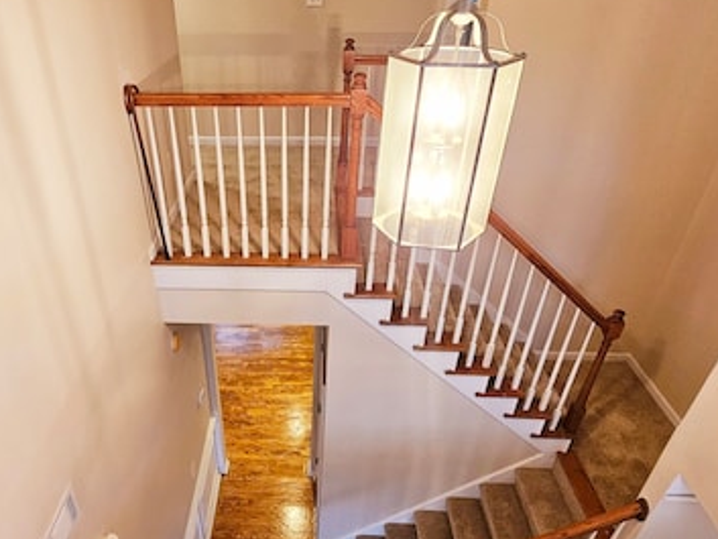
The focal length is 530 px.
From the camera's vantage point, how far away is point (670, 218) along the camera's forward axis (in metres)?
3.24

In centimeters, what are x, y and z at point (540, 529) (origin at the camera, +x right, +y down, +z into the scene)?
(92, 138, 281)

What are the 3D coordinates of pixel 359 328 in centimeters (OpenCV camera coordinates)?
(-2, 31, 266)

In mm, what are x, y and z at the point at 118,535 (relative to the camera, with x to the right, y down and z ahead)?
(-924, 1023, 1811)

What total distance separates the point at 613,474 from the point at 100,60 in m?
3.09

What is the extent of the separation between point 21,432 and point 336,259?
5.17 feet

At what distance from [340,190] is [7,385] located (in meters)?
1.78

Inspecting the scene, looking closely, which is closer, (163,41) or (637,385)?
(163,41)

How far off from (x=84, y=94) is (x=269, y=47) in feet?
8.43

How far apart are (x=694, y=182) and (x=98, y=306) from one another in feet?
9.87

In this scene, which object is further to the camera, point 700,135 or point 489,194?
point 700,135

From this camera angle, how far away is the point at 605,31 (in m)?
3.02

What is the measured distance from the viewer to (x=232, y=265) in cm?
245

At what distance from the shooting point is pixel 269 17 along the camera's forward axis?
396cm

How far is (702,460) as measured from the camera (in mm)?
1856

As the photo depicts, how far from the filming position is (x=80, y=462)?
152 centimetres

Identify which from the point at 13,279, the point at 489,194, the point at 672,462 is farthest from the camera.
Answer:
the point at 672,462

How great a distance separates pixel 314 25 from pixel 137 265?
2.58 m

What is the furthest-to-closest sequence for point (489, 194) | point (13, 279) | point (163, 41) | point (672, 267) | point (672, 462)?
1. point (672, 267)
2. point (163, 41)
3. point (672, 462)
4. point (489, 194)
5. point (13, 279)

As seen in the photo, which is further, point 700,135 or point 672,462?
point 700,135

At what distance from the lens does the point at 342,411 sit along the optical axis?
290 centimetres

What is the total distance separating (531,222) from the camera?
3491 mm

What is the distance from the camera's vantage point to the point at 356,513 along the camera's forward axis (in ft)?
10.8
